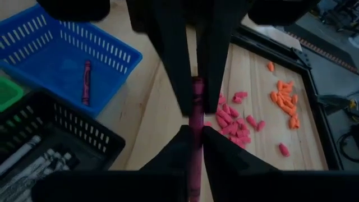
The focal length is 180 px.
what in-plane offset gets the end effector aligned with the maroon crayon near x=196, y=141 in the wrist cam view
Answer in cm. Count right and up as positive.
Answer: -0.2, -0.1
